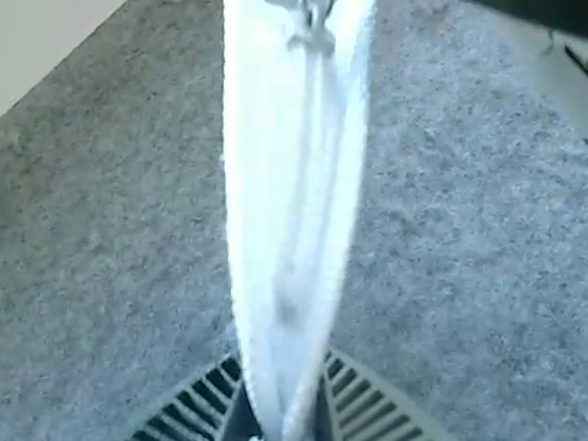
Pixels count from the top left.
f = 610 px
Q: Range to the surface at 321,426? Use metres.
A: 0.105m
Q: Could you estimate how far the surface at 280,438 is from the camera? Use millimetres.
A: 111mm
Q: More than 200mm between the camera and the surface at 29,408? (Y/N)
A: Y
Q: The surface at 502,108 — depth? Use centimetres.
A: 31.6cm
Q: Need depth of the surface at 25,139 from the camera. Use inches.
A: 16.5in
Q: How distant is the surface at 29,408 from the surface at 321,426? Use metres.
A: 0.261m
